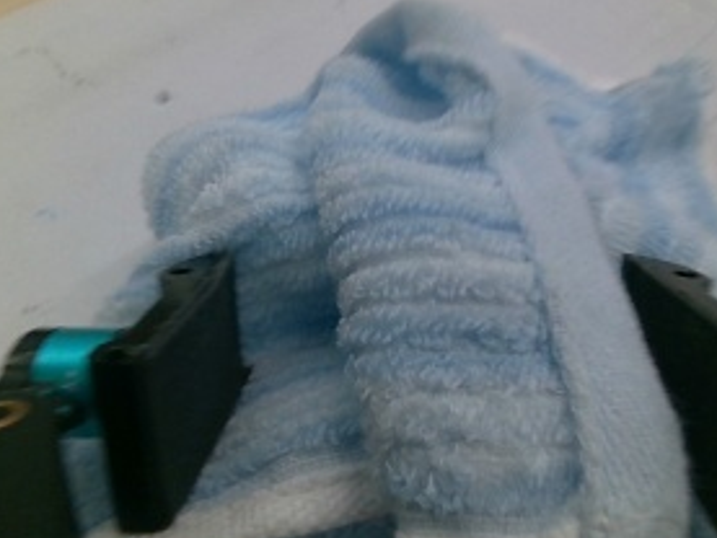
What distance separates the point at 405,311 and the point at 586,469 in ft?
0.107

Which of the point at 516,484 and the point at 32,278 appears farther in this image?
the point at 32,278

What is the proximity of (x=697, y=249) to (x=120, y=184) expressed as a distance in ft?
0.570

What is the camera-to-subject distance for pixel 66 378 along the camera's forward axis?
76mm

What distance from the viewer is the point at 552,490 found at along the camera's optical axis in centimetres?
7.5

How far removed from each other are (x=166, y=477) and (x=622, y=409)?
6.2 centimetres

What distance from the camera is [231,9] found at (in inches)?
9.16

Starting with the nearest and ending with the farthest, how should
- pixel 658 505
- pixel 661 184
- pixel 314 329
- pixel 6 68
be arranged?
pixel 658 505 → pixel 314 329 → pixel 661 184 → pixel 6 68

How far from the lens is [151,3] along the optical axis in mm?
238

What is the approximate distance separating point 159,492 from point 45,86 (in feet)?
0.641

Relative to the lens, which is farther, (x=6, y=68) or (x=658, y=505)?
(x=6, y=68)

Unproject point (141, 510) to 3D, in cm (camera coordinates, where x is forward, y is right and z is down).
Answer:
(7.3, -2.8, 3.1)

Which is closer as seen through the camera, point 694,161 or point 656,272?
point 656,272

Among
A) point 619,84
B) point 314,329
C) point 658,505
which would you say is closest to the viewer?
point 658,505

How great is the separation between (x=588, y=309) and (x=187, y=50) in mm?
193

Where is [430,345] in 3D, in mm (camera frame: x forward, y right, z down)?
(82, 11, 11)

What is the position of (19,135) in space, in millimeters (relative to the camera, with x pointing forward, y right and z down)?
(200, -120, -47)

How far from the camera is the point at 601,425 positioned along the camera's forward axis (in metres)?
0.076

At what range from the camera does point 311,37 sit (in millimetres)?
221

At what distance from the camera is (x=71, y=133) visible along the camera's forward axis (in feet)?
0.653

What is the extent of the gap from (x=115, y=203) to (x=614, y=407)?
0.522 feet

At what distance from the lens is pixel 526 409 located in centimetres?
7.8

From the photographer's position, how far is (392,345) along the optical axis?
0.272 ft
